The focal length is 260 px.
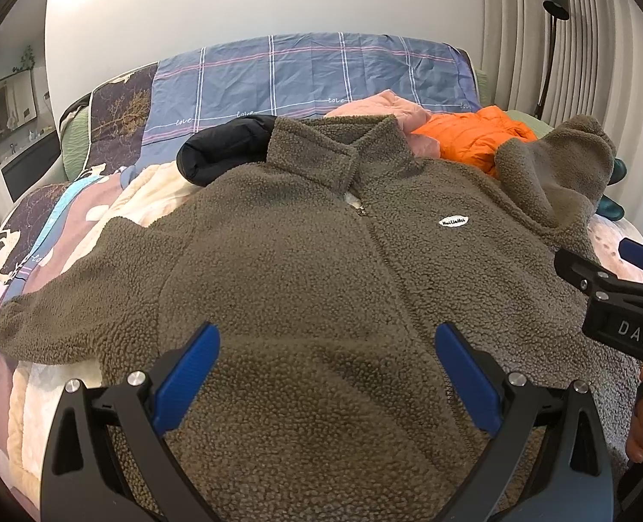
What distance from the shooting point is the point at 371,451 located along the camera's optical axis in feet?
0.38

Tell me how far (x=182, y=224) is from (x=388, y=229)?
0.806 feet

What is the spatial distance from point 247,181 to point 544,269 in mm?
379

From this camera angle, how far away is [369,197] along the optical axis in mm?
337

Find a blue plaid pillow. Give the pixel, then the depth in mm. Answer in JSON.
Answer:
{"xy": [308, 78], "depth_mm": 931}

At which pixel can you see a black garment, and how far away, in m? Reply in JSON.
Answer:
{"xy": [223, 147], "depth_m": 0.358}

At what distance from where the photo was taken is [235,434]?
0.13 meters

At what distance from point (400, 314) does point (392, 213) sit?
0.15m

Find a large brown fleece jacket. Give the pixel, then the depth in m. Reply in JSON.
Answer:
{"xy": [308, 276], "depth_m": 0.243}

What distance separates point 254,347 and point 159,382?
10.2 centimetres

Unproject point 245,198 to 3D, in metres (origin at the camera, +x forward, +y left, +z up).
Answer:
(0.325, 0.098, 0.079)

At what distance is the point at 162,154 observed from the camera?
0.82m

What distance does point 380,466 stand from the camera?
109mm

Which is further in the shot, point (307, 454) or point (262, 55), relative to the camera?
point (262, 55)

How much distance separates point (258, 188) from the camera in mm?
327

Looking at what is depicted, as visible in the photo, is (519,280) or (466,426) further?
(519,280)

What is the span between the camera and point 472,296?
0.21 metres

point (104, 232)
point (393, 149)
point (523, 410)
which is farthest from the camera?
point (393, 149)

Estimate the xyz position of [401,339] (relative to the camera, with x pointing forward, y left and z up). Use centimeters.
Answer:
(18.5, -5.9, -5.9)

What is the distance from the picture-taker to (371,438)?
0.397ft
